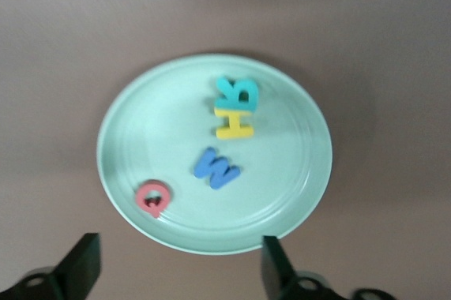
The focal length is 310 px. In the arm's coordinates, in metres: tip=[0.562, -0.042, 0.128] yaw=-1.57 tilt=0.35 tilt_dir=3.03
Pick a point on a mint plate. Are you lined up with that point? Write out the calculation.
Mint plate: at (122, 144)
Where the gripper would land: (194, 148)
Error right in the image ≈ -0.062 m
Error up in the image ≈ 0.009 m
Image right, in the arm's axes = (cos(yaw), sin(yaw)) = (cos(-1.57), sin(-1.57)) = (0.001, -1.000)
Image up, in the arm's axes = (-sin(yaw), cos(yaw)) = (1.000, 0.001)
Move = error right · image right + error up · image up = -0.062 · (0.001, -1.000) + 0.009 · (1.000, 0.001) = (0.009, 0.062) m
Target = tip + move = (0.562, -0.042) + (0.009, 0.062) = (0.571, 0.020) m
Length of the move = √(0.009² + 0.062²) = 0.063 m
Lined up (within 0.02 m)? 0.063 ≥ 0.02, so no
